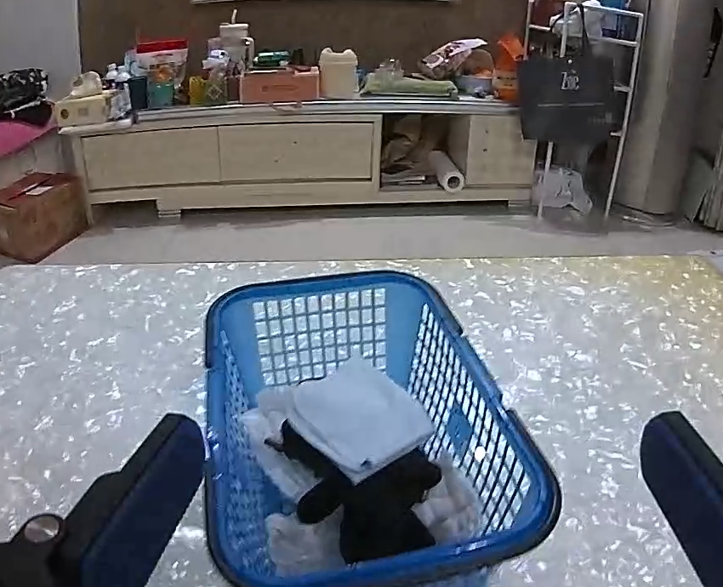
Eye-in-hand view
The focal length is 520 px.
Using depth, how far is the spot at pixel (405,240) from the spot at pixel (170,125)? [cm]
Around 91.5 centimeters.
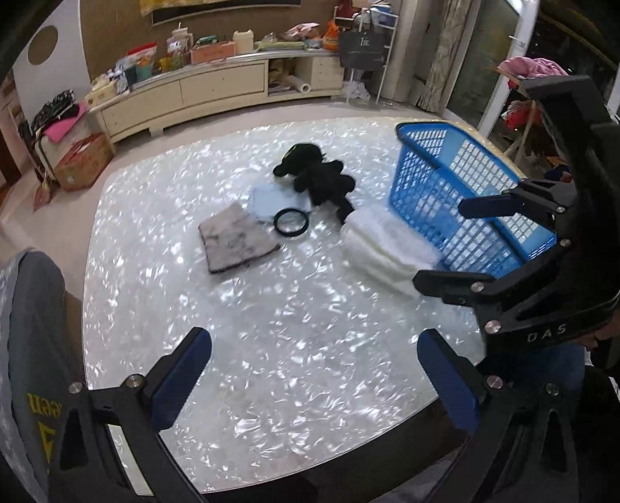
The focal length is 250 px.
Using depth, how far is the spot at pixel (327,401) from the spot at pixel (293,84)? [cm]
Around 191.1 centimeters.
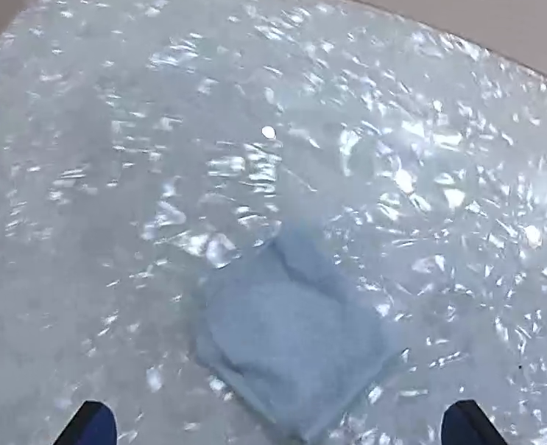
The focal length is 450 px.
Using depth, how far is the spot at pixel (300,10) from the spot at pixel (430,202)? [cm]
Around 18.2 centimeters.
